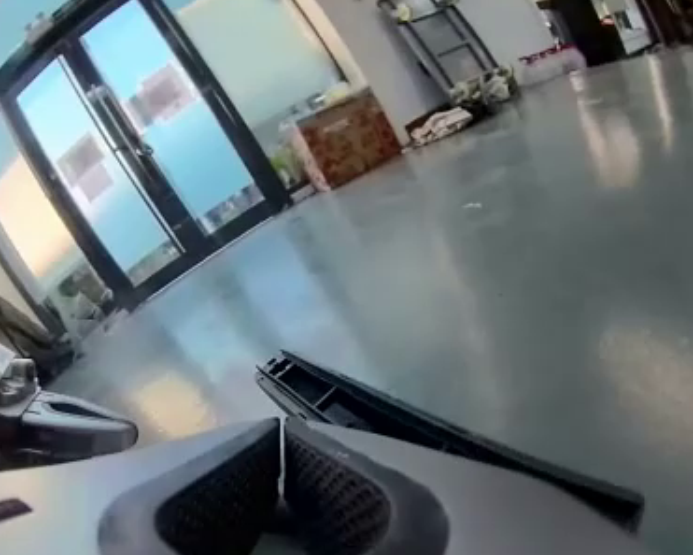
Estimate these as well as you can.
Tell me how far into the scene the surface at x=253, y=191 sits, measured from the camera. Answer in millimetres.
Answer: Estimated at 2100 millimetres.
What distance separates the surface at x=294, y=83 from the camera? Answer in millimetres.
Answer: Depth: 2007 millimetres.
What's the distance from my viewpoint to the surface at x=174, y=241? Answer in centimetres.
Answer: The surface at x=174, y=241 sits about 199.2 centimetres away.
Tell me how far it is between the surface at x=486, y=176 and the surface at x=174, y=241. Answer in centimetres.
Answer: Roughly 219.0 centimetres.
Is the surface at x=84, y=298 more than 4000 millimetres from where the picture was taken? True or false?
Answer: false
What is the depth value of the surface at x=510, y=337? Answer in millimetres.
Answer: It's about 237 millimetres away.
